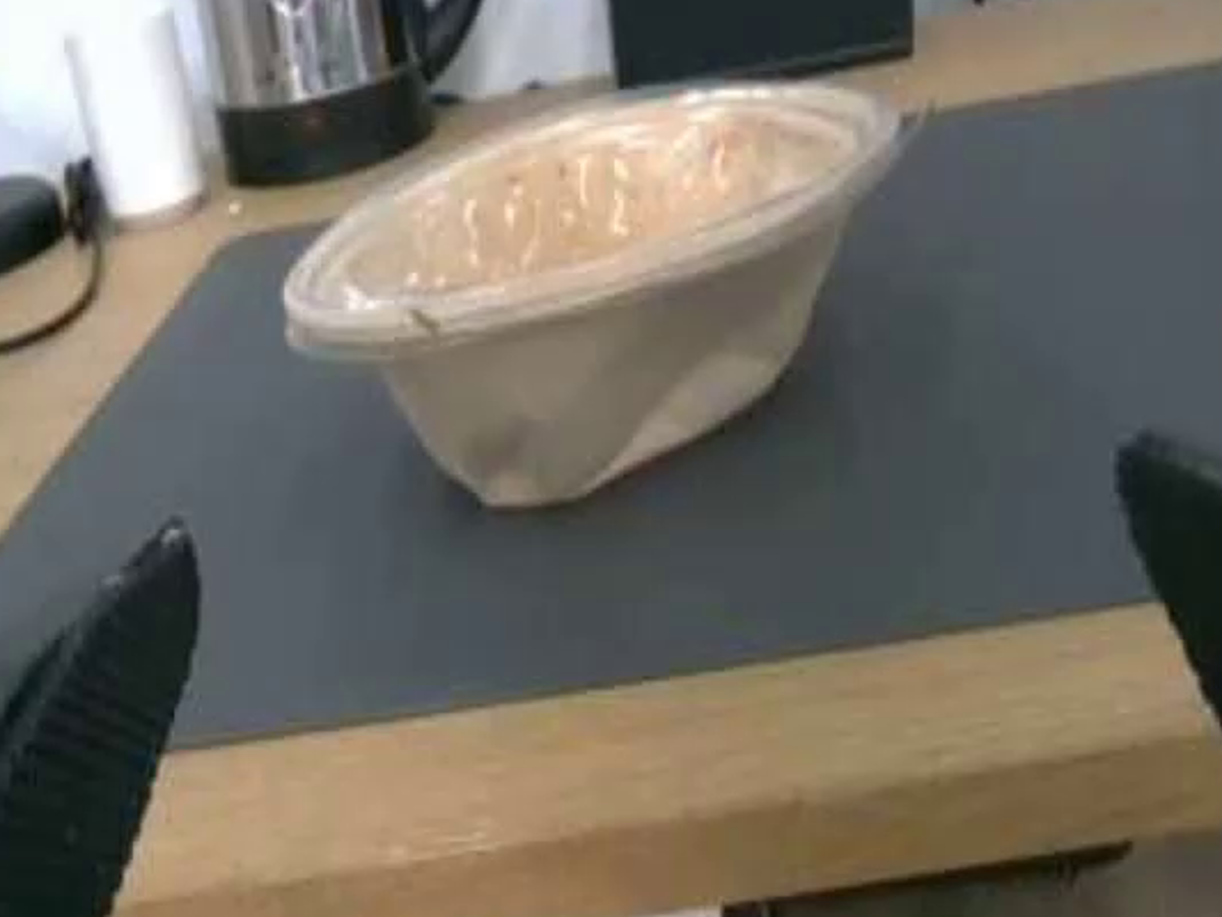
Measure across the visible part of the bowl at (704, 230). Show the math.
Physical size ≈ 16.9 cm
Endpoints: (390, 387), (897, 134)
Apparent size = √((897 - 390)² + (387 - 134)²) = 567 px
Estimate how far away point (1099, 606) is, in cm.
27.3
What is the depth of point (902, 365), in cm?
38.9
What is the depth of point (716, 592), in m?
0.305
